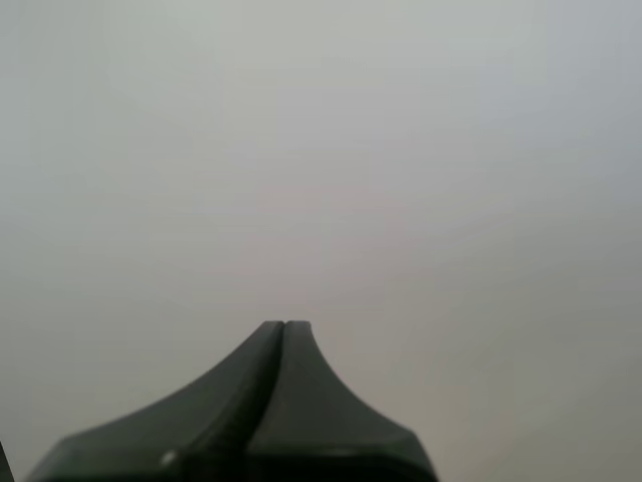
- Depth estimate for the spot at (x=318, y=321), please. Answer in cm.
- 44.4 cm
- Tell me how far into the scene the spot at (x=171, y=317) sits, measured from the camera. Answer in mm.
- 453 mm
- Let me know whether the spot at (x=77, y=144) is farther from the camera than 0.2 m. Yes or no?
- Yes
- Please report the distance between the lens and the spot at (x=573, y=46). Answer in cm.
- 36.6 cm
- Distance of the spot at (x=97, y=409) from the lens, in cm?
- 48.7 cm
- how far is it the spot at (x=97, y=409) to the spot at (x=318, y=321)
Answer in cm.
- 30.8 cm
